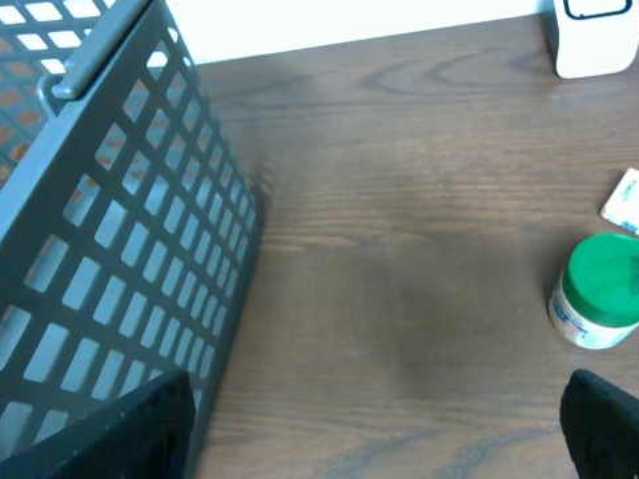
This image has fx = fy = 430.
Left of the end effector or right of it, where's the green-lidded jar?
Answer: right
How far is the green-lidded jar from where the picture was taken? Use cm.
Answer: 30.3
